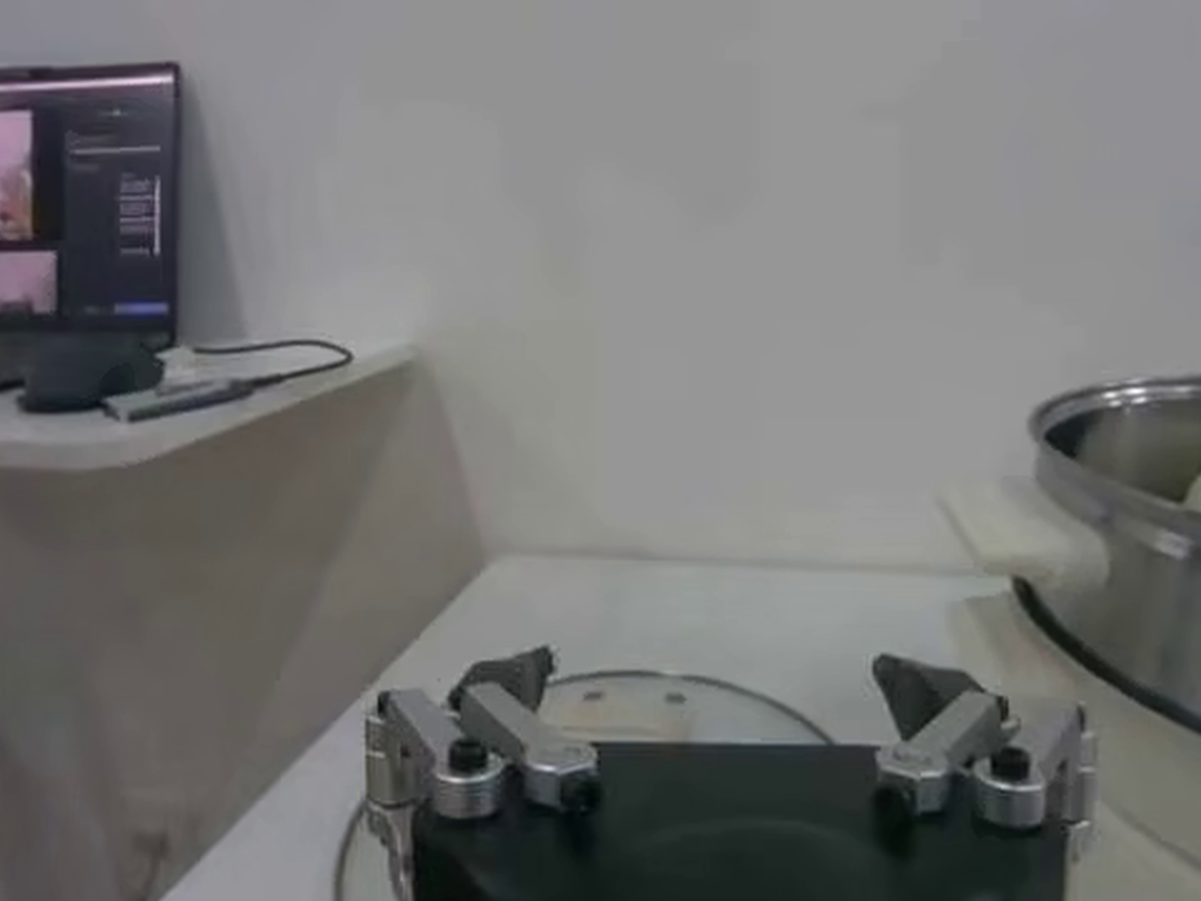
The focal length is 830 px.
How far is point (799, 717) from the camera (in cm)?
52.7
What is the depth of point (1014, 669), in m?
0.338
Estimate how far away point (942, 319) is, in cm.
68.0
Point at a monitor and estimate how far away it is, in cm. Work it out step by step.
Location: (26, 153)
Edges: (30, 71), (30, 329)
Apparent size = 329 - 71 = 258 px
True size ~ 24.3 cm
Depth = focal length * true size / apparent size = 830 * 24.3 / 258 = 78.2 cm
